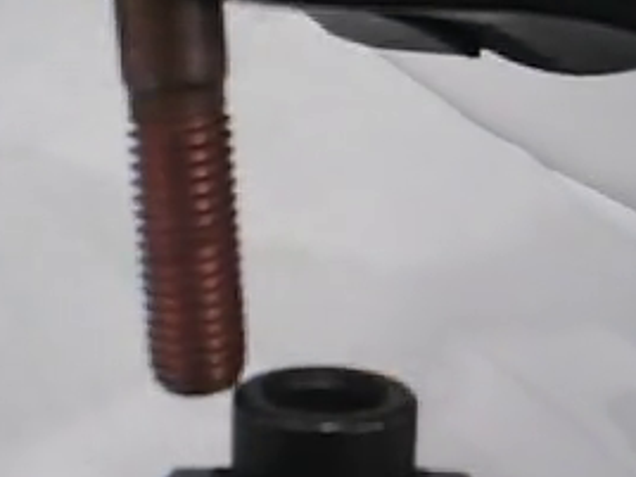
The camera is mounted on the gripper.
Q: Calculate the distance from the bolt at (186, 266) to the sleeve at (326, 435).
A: 2.4 centimeters
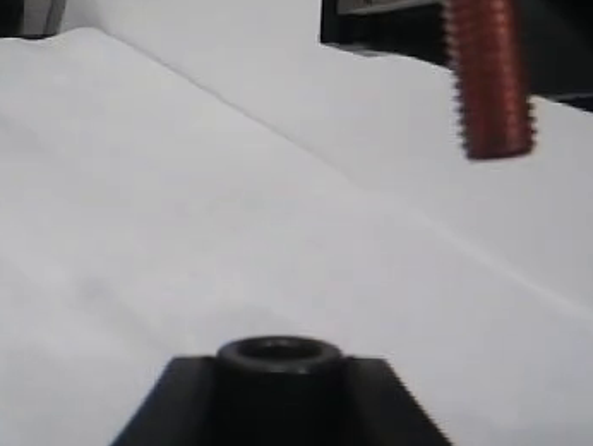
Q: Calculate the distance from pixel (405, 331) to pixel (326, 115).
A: 26.6 centimeters
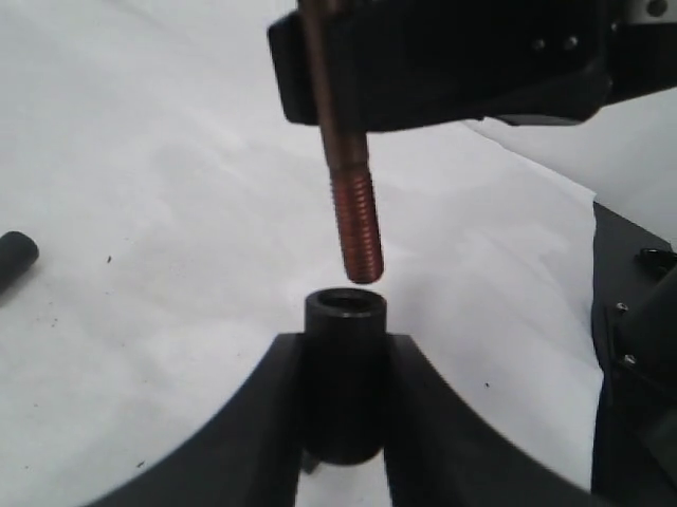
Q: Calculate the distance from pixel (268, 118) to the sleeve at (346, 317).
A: 38.5 centimeters
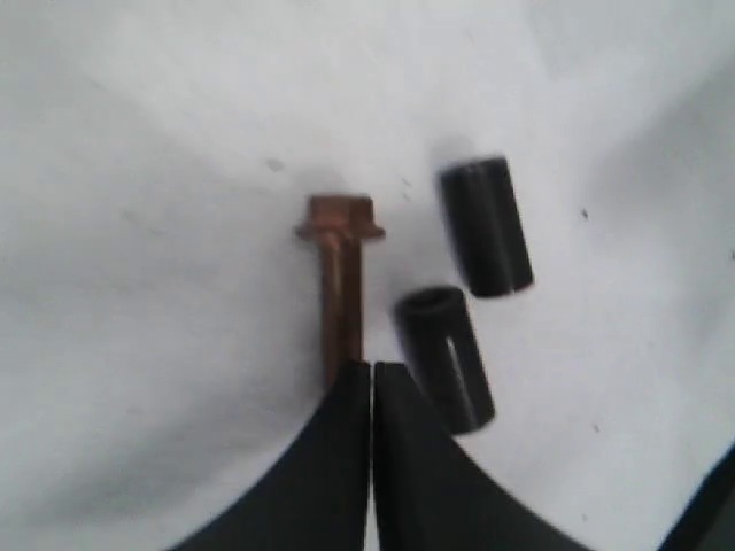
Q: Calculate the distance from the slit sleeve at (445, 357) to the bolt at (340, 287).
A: 3.2 centimeters
